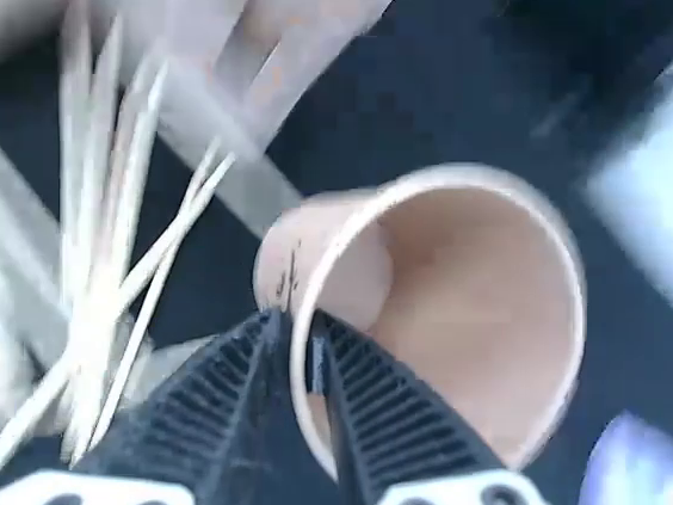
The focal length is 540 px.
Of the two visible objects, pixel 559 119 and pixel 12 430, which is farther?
pixel 559 119

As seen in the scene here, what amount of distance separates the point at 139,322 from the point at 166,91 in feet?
0.458

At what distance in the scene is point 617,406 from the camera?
43.8 centimetres

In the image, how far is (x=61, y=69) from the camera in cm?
30.3

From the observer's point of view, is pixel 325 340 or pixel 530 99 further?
pixel 530 99

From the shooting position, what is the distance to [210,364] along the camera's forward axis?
10.8 centimetres

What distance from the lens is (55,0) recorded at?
289 millimetres

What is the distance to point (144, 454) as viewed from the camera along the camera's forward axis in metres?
0.086

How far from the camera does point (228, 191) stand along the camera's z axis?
33.5 centimetres

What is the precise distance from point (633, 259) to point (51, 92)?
46.2cm

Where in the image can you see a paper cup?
(470, 306)

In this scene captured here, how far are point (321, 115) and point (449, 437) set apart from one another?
30.6 cm

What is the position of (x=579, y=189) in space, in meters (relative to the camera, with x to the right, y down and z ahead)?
(0.205, -0.054, 0.460)

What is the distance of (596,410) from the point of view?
0.429 metres

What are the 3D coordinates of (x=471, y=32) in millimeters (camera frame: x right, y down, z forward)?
(110, -179, 438)

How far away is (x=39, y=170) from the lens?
293 mm

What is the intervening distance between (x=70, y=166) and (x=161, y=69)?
8.1cm

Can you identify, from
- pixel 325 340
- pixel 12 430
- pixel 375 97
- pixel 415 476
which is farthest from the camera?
pixel 375 97
